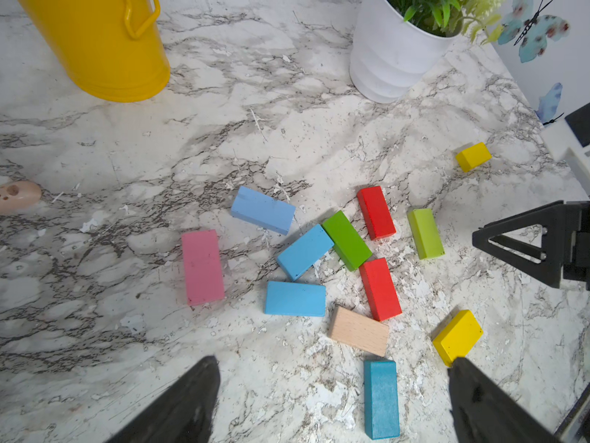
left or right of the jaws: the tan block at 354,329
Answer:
right
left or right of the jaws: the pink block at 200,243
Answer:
left
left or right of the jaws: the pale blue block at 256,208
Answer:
left
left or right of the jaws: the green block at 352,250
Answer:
right
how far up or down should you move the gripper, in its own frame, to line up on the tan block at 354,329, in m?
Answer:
down by 0.111
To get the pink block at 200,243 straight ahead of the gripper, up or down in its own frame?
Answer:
down
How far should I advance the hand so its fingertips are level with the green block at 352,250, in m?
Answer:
0.171
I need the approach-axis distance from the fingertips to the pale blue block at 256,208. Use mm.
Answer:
171
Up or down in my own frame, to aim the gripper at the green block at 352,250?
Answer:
down
